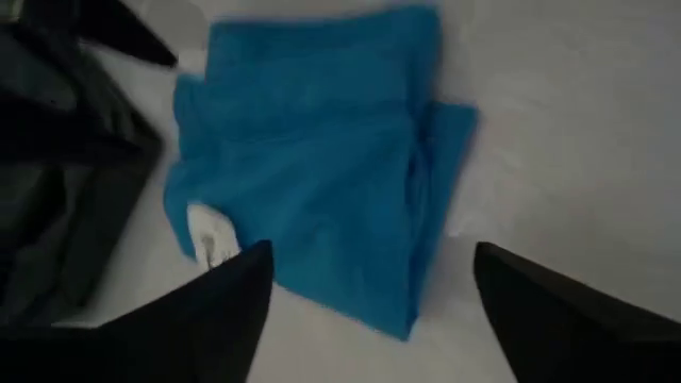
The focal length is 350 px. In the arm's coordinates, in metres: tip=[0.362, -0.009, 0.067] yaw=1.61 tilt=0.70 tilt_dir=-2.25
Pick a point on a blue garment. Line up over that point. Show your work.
Blue garment: at (322, 147)
Going straight down, the gripper lands at: (443, 240)
Gap right in the image ≈ -0.056 m
Gap up in the image ≈ 0.049 m
Image right, in the arm's axes = (cos(yaw), sin(yaw)) = (cos(1.61), sin(1.61)) = (-0.039, 0.999)
Image up, in the arm's axes = (-sin(yaw), cos(yaw)) = (-0.999, -0.039)
Move = gap right · image right + gap up · image up = -0.056 · (-0.039, 0.999) + 0.049 · (-0.999, -0.039) = (-0.047, -0.058) m
New position = tip + move = (0.362, -0.009) + (-0.047, -0.058) = (0.315, -0.067) m
Length of the move = √((-0.047)² + (-0.058)²) = 0.075 m
Already lined up (within 0.02 m)? 0.075 ≥ 0.02, so no
